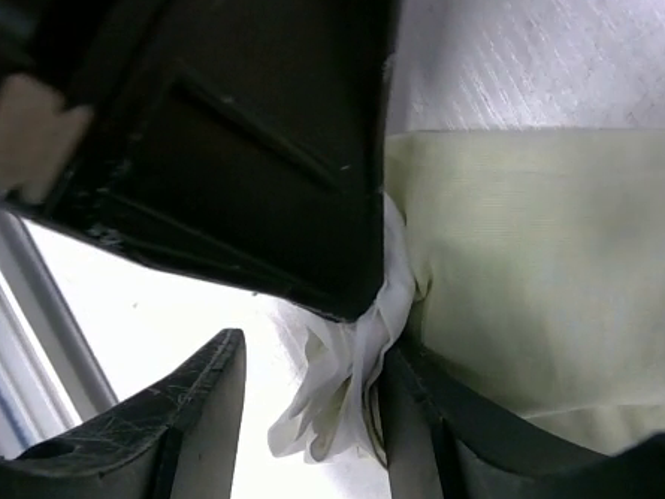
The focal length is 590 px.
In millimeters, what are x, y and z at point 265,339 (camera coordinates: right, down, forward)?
(-20, 27, 178)

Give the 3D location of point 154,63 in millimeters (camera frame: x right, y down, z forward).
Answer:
(-20, -21, 65)

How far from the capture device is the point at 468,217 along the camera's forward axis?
0.126m

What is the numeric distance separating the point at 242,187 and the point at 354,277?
0.043 metres

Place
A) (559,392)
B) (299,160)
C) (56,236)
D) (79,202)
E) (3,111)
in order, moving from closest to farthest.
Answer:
(3,111), (79,202), (299,160), (559,392), (56,236)

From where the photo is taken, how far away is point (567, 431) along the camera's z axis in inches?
4.85

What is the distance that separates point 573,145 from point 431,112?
0.031 metres

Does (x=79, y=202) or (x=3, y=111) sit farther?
(x=79, y=202)

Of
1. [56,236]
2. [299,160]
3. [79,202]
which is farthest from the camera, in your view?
[56,236]

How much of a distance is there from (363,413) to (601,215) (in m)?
0.073

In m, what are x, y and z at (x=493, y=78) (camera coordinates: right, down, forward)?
(0.033, -0.035, 0.121)

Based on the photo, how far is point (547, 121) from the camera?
0.118 meters

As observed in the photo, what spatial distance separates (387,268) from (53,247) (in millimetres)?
156

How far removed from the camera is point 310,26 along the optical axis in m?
0.083

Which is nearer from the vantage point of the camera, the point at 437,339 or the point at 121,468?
the point at 121,468

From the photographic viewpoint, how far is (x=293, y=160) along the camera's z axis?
94mm

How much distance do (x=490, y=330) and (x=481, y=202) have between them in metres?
0.027

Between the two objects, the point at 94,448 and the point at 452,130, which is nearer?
the point at 94,448

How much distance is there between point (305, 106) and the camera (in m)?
0.090

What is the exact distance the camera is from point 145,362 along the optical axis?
216 millimetres

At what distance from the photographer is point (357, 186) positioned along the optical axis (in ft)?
0.360

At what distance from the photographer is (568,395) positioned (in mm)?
121

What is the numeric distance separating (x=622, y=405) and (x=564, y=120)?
0.057 meters
